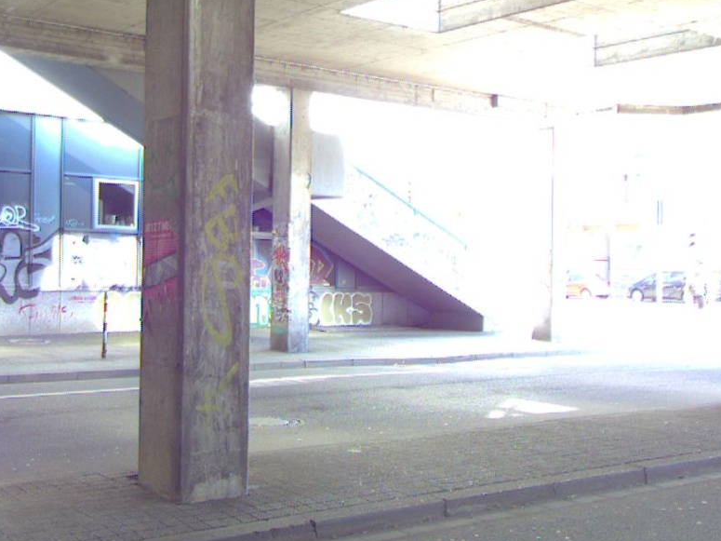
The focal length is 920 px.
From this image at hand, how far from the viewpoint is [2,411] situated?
8474 mm

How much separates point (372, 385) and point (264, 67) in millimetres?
6547

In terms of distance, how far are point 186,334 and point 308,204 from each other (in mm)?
14040

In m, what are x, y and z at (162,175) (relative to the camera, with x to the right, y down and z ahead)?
(-1.14, -0.53, 5.16)

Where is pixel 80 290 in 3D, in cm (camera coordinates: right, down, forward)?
(-544, 37, 1723)

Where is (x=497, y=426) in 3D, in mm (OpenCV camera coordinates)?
(1094, 1253, 8046)

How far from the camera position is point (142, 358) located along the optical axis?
531 centimetres

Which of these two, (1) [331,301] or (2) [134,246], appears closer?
(2) [134,246]

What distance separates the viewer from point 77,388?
1030 centimetres

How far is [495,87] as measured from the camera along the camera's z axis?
19.4 m

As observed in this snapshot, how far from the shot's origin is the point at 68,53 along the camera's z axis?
13.4m

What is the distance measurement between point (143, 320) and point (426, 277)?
16.0 meters

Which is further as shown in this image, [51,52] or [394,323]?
[394,323]

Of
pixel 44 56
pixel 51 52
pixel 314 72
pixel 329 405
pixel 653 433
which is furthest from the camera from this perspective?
pixel 314 72

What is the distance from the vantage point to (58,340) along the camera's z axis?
15180 mm

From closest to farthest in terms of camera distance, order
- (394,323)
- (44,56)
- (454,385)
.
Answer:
(454,385)
(44,56)
(394,323)

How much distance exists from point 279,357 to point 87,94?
214 inches

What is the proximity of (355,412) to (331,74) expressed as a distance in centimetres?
886

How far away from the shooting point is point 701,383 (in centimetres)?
1272

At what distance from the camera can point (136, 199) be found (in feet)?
17.5

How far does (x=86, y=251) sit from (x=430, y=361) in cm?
701

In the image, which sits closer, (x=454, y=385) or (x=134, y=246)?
(x=134, y=246)

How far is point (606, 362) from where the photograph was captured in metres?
15.4
